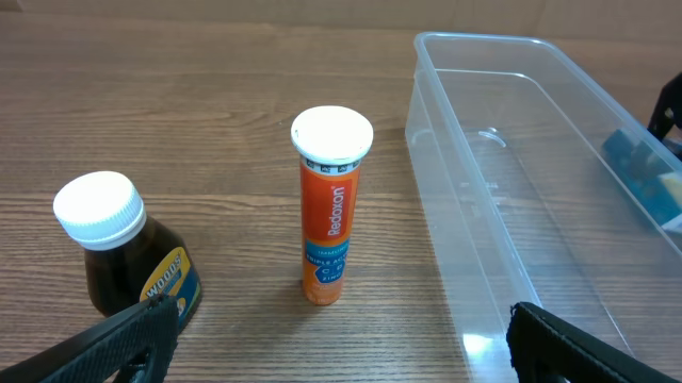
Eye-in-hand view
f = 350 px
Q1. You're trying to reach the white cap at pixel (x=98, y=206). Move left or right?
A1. Left, no doubt.

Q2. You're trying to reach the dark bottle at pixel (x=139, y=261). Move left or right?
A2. Left, no doubt.

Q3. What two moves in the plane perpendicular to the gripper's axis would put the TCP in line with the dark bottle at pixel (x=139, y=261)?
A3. It's 9.3 cm to the left and 2.6 cm down.

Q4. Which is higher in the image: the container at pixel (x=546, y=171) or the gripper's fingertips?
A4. In the image, the container at pixel (x=546, y=171) appears higher than the gripper's fingertips.

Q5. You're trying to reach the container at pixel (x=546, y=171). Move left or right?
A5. Right, no doubt.

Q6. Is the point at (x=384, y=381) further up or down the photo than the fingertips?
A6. The point at (x=384, y=381) is further down in the photo.

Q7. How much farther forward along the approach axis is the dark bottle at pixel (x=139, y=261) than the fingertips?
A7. The dark bottle at pixel (x=139, y=261): 5.8 cm.

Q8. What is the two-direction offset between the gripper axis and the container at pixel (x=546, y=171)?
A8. To line the gripper up with the container at pixel (x=546, y=171) in its own frame, it should move 19.0 cm to the right and 5.0 cm down.

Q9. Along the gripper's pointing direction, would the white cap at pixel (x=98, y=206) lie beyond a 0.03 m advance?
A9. Yes.

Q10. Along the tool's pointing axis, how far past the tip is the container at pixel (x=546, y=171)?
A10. 22.5 cm in the pointing direction.

